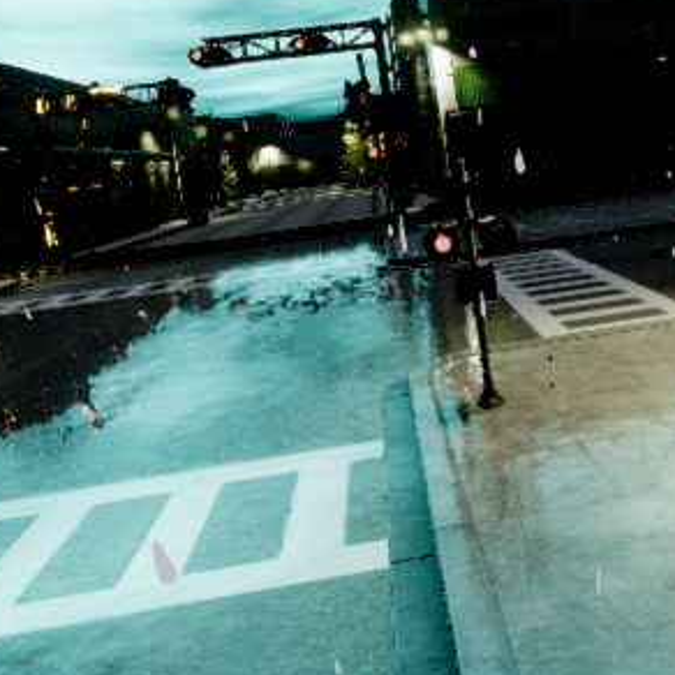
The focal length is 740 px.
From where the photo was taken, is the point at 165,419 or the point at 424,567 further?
the point at 165,419

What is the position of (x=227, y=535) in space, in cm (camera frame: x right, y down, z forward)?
(-96, 178, 780)

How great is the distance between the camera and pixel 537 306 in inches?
587

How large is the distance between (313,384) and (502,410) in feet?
13.3

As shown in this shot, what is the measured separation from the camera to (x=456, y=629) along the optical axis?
518cm

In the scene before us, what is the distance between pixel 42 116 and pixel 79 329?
24.1 metres

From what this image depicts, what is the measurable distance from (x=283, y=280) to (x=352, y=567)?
1771cm

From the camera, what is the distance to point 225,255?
1314 inches

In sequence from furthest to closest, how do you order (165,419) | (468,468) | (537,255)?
(537,255)
(165,419)
(468,468)

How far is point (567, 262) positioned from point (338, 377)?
9692mm

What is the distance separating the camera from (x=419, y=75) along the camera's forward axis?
40321 millimetres

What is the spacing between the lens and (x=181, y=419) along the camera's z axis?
458 inches

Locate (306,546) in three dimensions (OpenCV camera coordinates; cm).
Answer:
(-21, 179, 727)

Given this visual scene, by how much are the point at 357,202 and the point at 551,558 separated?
6159 centimetres

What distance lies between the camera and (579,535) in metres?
5.97

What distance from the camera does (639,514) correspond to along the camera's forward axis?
239 inches

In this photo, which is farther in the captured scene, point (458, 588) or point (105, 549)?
point (105, 549)

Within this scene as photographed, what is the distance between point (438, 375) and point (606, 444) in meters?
3.47

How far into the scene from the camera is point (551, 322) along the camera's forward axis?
44.2 ft

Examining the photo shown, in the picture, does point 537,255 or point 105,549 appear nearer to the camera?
point 105,549

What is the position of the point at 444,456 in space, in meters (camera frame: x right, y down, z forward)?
(1.14, 1.15, 7.83)

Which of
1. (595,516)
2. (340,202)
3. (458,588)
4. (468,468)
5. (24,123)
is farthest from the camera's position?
(340,202)

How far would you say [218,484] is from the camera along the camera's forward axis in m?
9.04
